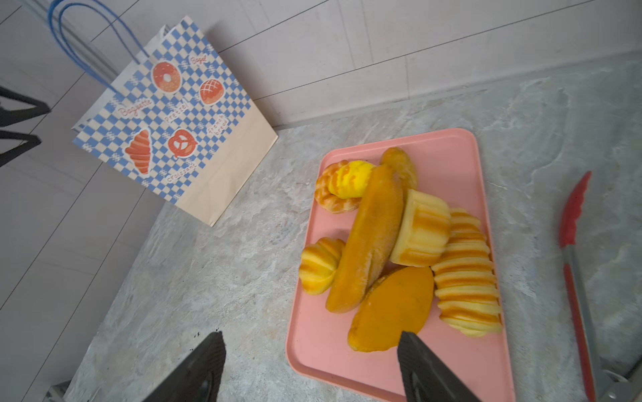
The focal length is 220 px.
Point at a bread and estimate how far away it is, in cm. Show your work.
Pixel: (375, 228)
Endpoints: (346, 311), (395, 172)
Apparent size = sqrt((395 - 346)^2 + (311 - 172)^2) = 147 px
True size: about 17.7 cm
Distance = focal length * true size / apparent size = 220 * 17.7 / 147 = 26.5 cm
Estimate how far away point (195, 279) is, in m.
0.503
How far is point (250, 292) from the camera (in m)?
0.425
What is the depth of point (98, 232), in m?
0.627
